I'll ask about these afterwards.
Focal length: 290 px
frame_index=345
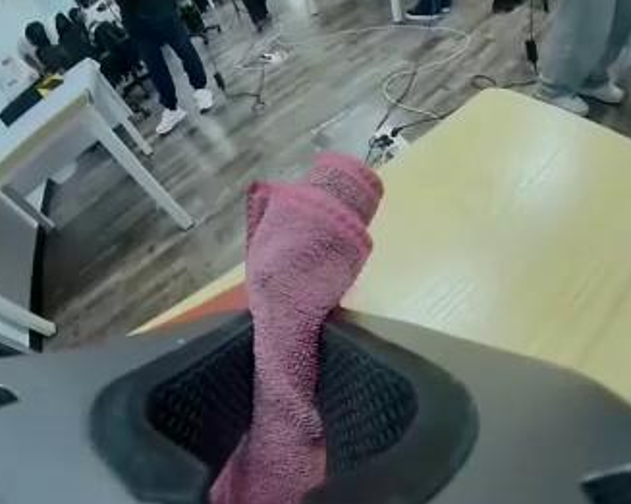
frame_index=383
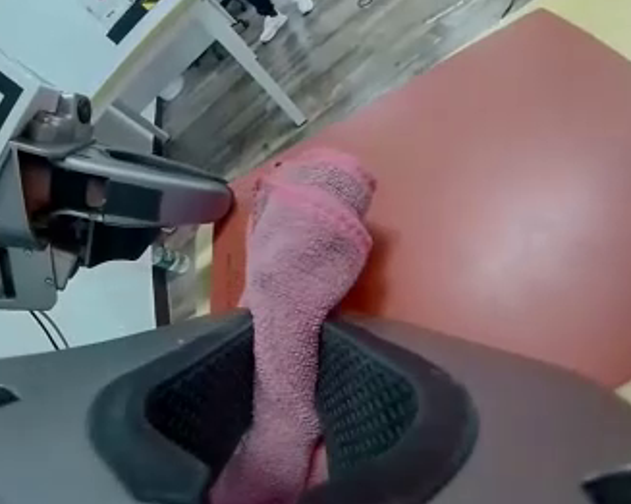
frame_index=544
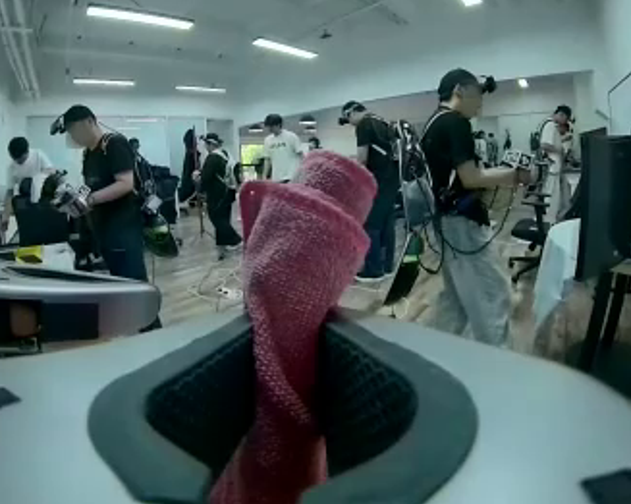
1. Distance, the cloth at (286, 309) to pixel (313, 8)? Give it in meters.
About 4.816 m.
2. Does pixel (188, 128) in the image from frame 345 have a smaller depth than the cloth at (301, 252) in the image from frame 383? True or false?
False.
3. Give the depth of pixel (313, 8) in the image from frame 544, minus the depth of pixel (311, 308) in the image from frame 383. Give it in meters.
3.218 m.
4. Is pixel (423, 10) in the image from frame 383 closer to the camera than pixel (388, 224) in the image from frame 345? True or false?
False.
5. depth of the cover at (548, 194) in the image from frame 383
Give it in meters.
About 0.099 m.
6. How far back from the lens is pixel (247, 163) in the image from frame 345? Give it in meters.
About 1.420 m.
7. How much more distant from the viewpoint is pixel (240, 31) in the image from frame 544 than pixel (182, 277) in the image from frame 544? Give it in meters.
About 0.975 m.
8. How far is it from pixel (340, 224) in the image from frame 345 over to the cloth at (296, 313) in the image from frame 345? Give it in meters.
About 0.032 m.
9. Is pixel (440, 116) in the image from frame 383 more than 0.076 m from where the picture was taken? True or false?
True.
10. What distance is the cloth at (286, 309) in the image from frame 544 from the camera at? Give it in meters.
About 0.095 m.
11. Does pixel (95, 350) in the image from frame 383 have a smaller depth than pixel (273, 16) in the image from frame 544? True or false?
True.
